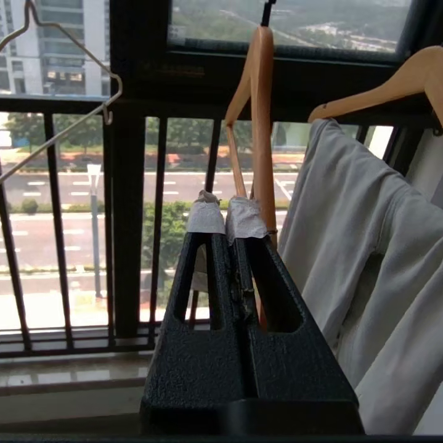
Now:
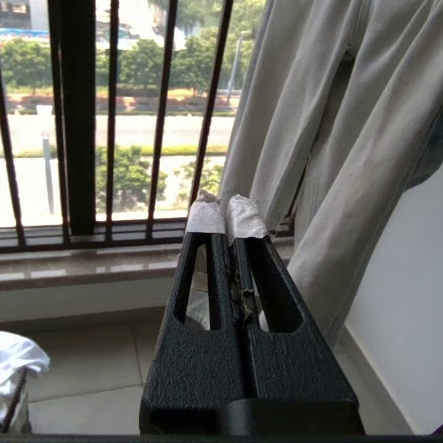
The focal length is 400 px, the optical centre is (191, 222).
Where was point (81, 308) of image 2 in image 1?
[122, 408]
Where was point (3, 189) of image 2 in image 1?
[55, 296]
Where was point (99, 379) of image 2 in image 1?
out of view
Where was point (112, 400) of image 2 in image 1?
out of view
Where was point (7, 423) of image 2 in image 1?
out of view
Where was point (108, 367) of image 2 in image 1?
out of view
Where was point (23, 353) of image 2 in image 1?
out of view
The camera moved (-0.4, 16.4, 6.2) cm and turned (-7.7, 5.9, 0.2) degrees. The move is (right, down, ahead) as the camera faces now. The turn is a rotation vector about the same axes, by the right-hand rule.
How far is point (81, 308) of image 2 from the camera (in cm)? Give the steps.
Match in image 1: (122, 408)
Lens distortion: small
Without the rotation = (122, 408) rotated by (7.7, -5.9, -0.2) degrees = (84, 350)
Parallax in y = 350 − 308 = 42 px
Pixels from centre = 350 − 222 = 128 px
Depth = (focal length × move down − pixels from centre × move ahead) ÷ parallax = (400 × 16.4 − 128 × 6.2) ÷ 42 = (6560 − 793.6) ÷ 42 = 5766.4 ÷ 42 = 137.3 cm
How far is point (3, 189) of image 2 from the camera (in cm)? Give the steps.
Match in image 1: (55, 296)
Lens distortion: small
Without the rotation = (55, 296) rotated by (7.7, -5.9, -0.2) degrees = (10, 244)
Parallax in y = 244 − 189 = 55 px
Pixels from centre = 244 − 222 = 22 px
Depth = (focal length × move down − pixels from centre × move ahead) ÷ parallax = (400 × 16.4 − 22 × 6.2) ÷ 55 = (6560 − 136.4) ÷ 55 = 6423.6 ÷ 55 = 116.8 cm
